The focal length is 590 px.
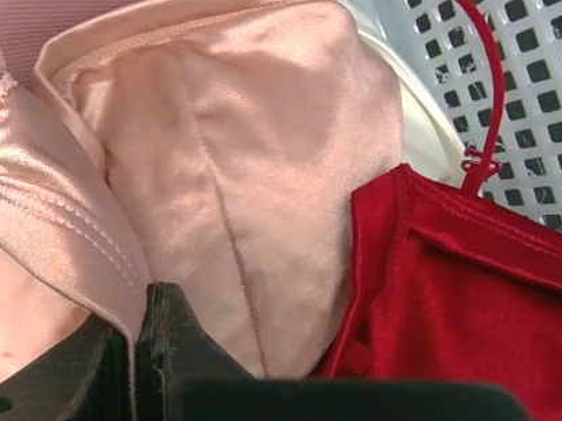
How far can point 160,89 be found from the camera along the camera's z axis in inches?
6.83

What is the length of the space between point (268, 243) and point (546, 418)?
0.090 meters

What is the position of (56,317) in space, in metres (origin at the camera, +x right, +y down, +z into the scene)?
(-0.063, 0.030, 0.159)

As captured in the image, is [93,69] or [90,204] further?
[93,69]

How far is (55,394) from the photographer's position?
0.236ft

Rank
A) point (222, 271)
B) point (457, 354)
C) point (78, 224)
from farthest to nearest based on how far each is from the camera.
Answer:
point (457, 354)
point (222, 271)
point (78, 224)

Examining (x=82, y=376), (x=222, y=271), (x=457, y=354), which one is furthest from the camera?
(x=457, y=354)

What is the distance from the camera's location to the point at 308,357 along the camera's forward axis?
180 mm

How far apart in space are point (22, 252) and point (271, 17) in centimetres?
10.6

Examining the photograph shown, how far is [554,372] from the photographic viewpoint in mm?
181

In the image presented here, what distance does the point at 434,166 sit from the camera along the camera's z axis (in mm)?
234

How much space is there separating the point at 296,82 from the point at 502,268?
8.1cm

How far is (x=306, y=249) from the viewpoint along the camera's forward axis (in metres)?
0.174

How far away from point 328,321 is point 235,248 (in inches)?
1.44

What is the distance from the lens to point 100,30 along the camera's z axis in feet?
0.577

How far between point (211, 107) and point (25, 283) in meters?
0.074

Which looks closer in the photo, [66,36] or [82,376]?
[82,376]

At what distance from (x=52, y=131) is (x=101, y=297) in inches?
1.66

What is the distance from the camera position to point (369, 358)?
187 mm

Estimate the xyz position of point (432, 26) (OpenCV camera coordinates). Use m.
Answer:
(0.055, -0.068, 0.234)

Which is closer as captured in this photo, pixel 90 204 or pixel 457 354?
pixel 90 204

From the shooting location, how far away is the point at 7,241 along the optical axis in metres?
0.120

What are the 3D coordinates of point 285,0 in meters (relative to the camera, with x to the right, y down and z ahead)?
(0.000, -0.064, 0.184)
